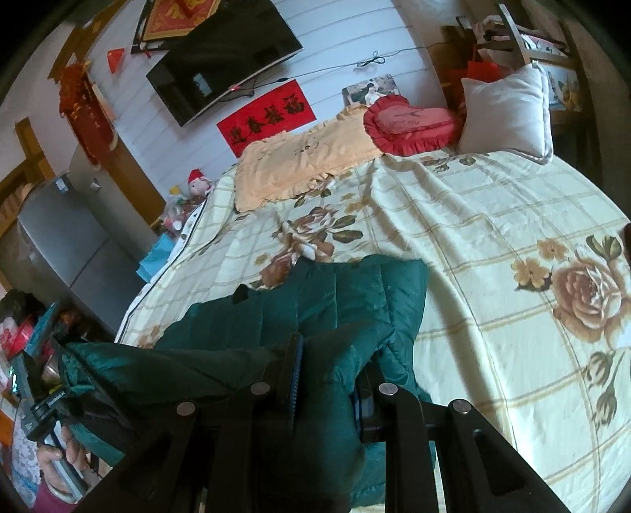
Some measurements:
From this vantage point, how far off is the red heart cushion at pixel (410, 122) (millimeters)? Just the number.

696

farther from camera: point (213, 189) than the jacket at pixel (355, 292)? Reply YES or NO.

YES.

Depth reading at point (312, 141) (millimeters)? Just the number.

900

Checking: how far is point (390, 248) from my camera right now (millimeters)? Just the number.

377

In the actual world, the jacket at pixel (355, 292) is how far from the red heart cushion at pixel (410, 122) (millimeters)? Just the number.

780

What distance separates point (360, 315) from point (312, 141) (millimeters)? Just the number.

902

